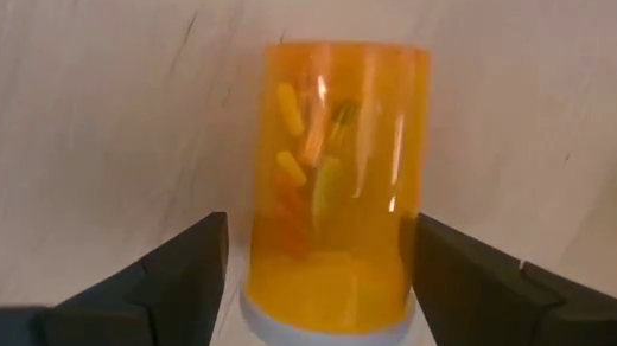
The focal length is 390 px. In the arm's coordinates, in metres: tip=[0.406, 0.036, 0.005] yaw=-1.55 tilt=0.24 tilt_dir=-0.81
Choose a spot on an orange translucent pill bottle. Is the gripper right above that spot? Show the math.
Orange translucent pill bottle: at (339, 174)
Going straight down, the gripper lands at: (310, 239)
Offset right in the image ≈ 0.003 m
Offset up in the image ≈ 0.021 m
Image right, in the arm's axes = (cos(yaw), sin(yaw)) = (cos(-1.55), sin(-1.55)) = (0.021, -1.000)
Image up, in the arm's axes = (-sin(yaw), cos(yaw)) = (1.000, 0.021)
Move = offset right · image right + offset up · image up = 0.003 · (0.021, -1.000) + 0.021 · (1.000, 0.021) = (0.021, -0.003) m
Goal = tip + move = (0.406, 0.036) + (0.021, -0.003) = (0.427, 0.033) m
Length of the move = √(0.021² + (-0.003)²) = 0.021 m
Lined up (within 0.02 m)? 0.021 ≥ 0.02, so no
